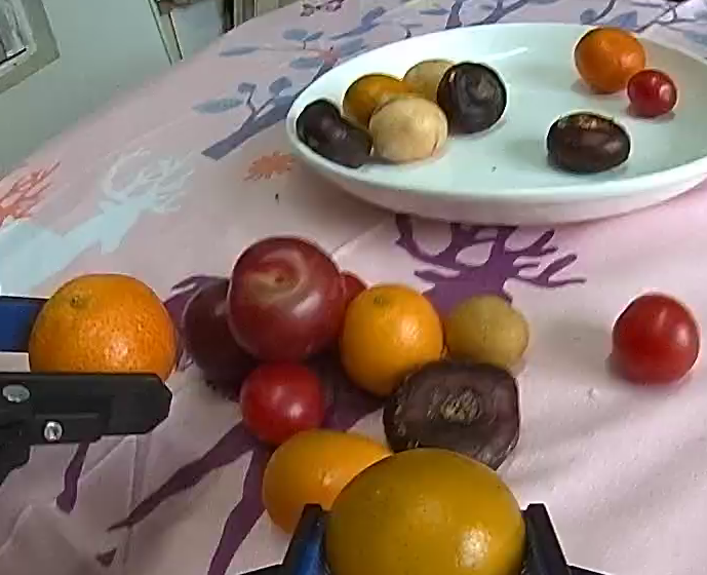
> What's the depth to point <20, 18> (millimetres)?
Roughly 1204 millimetres.
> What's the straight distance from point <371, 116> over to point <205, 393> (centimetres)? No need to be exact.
Roughly 17 centimetres.
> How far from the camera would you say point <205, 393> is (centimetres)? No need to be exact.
Roughly 24 centimetres.
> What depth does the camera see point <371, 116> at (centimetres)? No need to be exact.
Roughly 33 centimetres.
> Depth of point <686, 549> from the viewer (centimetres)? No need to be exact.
Roughly 15 centimetres.
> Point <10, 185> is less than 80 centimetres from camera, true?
Yep.
